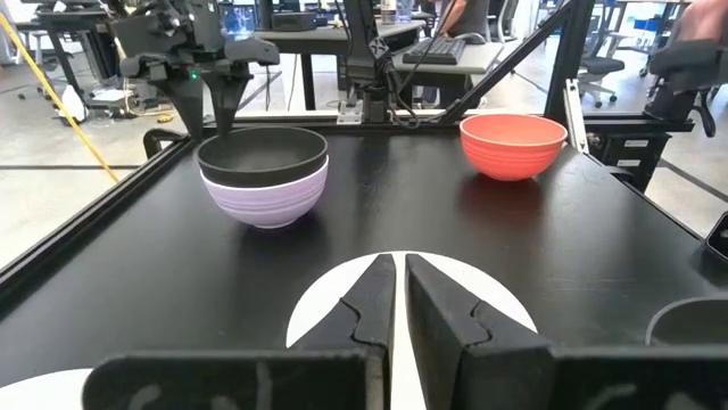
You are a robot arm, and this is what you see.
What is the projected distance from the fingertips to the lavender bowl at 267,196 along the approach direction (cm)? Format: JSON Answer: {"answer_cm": 28.4}
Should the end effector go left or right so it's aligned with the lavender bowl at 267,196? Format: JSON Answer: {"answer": "left"}
